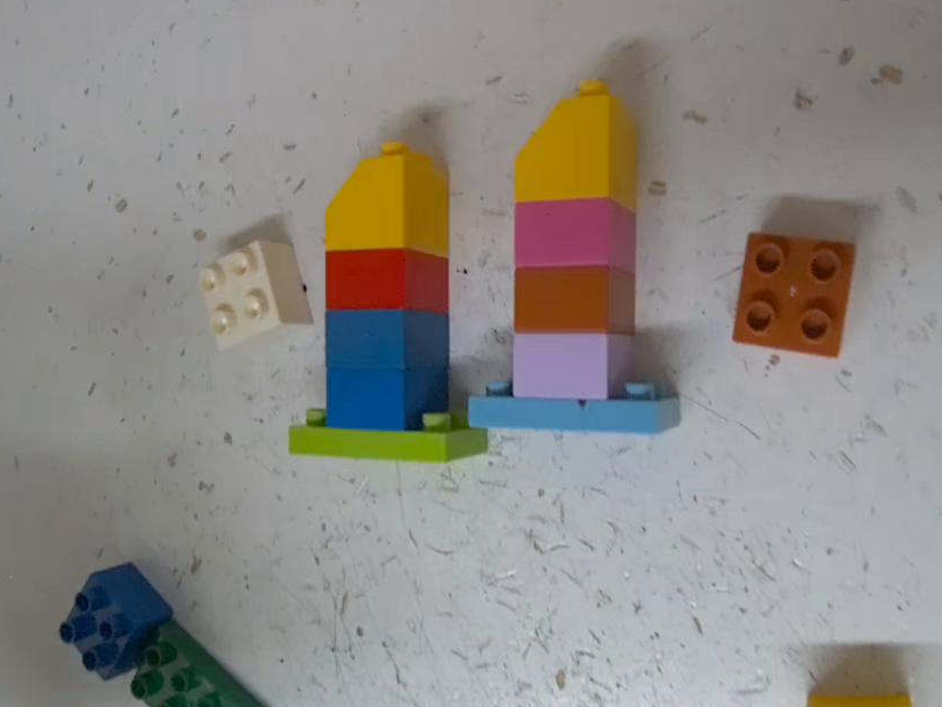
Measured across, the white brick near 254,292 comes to 38 millimeters.
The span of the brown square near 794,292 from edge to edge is 32 millimeters.
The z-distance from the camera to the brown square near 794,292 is 231 millimeters.
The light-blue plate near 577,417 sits 238 millimeters from the camera.
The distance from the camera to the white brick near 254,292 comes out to 291 millimeters.
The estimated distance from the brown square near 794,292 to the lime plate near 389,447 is 139 millimeters.
